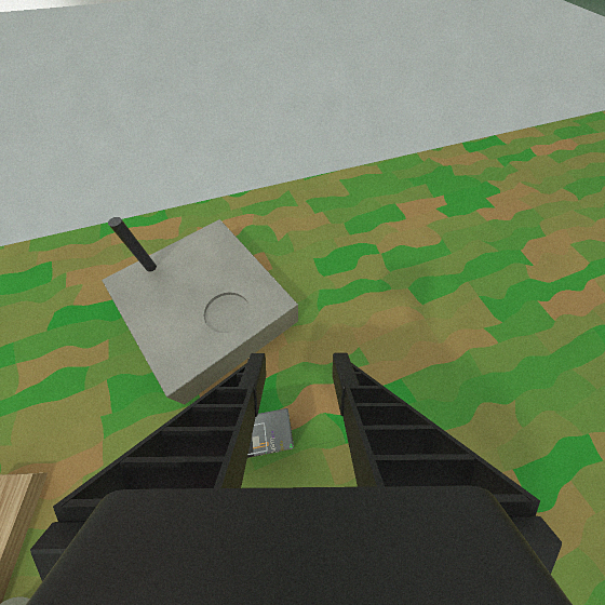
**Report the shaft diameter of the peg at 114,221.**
Approx. 1 centimetre.

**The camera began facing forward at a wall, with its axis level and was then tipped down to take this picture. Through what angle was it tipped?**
Approx. 61°.

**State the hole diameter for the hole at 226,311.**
Approx. 4 centimetres.

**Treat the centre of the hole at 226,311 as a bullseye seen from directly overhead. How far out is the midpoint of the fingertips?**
Approx. 9 centimetres.

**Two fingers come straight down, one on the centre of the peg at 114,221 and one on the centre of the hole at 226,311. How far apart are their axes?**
Approx. 9 centimetres.

